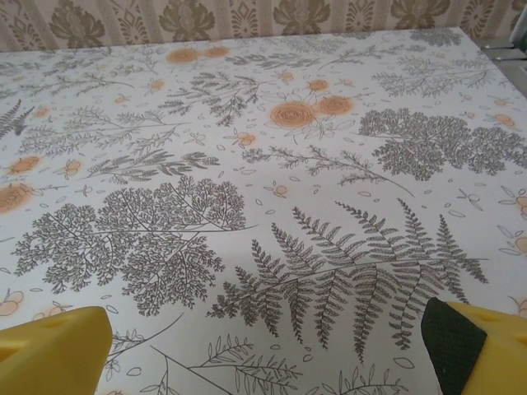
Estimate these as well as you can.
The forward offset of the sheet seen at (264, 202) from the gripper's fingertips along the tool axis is 5.4 inches.
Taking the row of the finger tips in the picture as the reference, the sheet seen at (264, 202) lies above it.
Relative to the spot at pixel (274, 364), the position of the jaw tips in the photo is higher.
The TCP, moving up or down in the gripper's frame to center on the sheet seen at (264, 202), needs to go 1.1 inches down.
